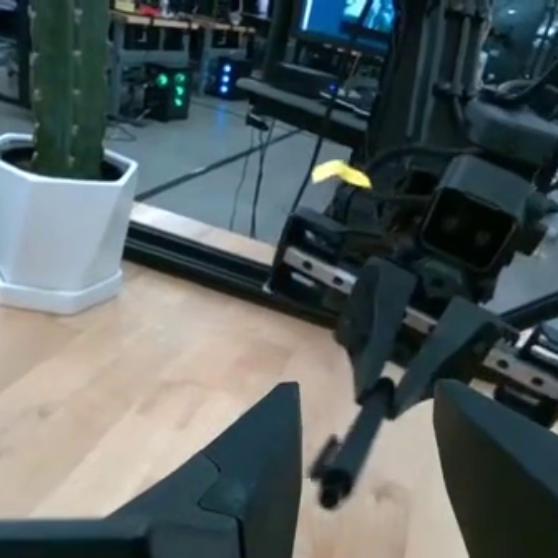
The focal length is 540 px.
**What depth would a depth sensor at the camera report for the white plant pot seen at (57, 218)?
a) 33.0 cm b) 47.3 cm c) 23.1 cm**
b

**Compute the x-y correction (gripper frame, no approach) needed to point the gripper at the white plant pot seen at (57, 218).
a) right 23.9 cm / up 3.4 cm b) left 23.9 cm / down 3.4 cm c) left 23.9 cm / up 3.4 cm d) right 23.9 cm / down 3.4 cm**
b

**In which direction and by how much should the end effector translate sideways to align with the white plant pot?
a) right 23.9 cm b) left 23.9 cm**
b

